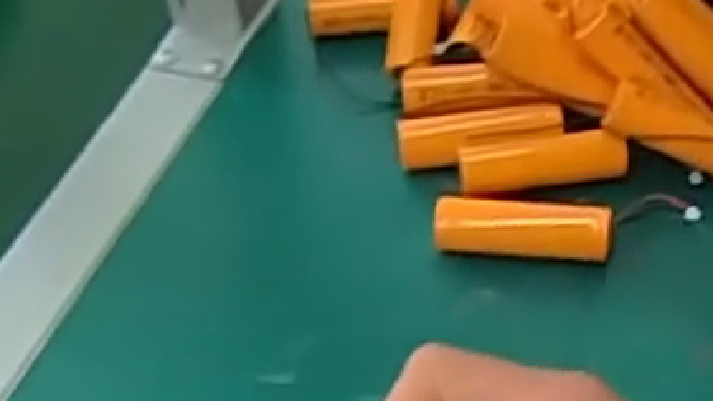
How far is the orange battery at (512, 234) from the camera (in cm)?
52.3
